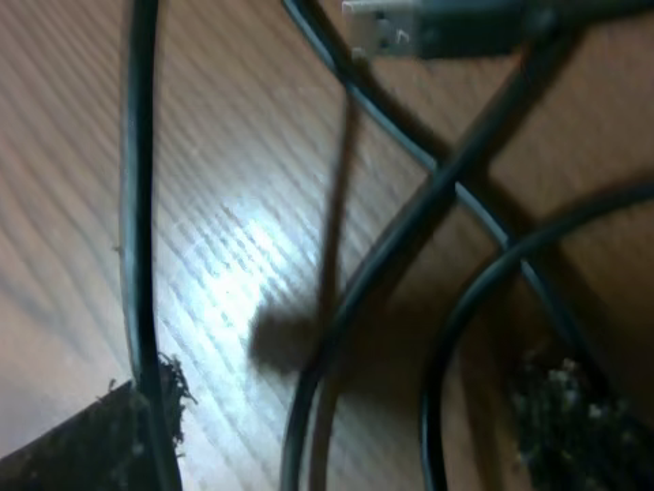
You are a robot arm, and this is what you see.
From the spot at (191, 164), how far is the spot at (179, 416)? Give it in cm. 6.1 cm
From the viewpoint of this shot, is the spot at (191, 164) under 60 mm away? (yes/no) no
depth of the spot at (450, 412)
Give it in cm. 10.2 cm
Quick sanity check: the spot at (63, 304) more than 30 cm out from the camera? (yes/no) no
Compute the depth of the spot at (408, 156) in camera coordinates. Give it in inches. 3.9 in
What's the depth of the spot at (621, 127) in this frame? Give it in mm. 86 mm
